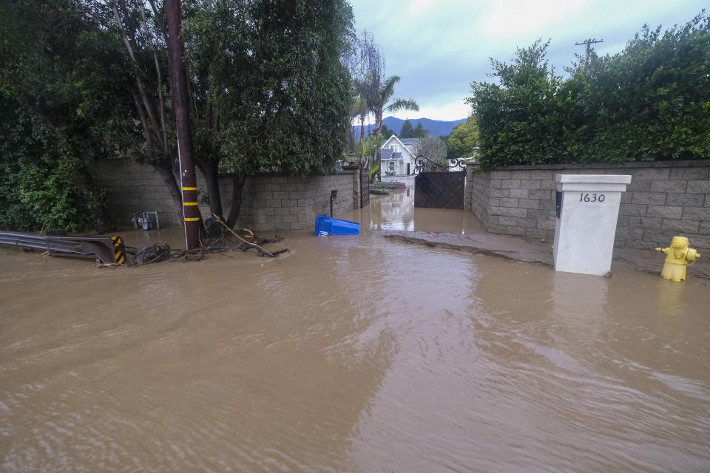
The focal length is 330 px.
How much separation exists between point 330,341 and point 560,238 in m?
4.03

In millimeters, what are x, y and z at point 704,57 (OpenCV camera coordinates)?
(5739, -2945, 5391)

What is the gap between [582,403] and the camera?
2279mm

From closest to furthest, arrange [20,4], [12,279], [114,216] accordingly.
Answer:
[12,279] → [20,4] → [114,216]

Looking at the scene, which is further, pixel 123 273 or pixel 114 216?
pixel 114 216

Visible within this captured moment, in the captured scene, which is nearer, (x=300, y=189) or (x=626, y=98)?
(x=626, y=98)

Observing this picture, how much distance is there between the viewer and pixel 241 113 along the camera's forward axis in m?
7.30

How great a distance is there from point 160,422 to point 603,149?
7935 millimetres

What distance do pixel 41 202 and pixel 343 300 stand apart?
31.8ft

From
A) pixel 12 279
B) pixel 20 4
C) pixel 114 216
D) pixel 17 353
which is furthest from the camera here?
pixel 114 216

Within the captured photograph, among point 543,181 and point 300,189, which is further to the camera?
point 300,189

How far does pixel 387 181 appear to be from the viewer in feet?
108

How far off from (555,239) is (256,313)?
15.6 ft

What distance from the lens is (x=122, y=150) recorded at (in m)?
8.45

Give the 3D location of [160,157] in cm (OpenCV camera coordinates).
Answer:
(-467, -189, 786)

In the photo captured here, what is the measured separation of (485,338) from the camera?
3.18 meters

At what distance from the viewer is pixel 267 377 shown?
8.63 ft

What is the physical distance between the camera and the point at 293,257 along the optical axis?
6582 millimetres

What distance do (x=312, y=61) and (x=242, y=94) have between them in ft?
5.48

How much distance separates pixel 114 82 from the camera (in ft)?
24.3

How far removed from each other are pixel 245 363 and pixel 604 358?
307 cm

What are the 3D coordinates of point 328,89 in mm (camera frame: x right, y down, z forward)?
(-660, -3588, 8023)

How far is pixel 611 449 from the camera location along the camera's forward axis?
190 centimetres
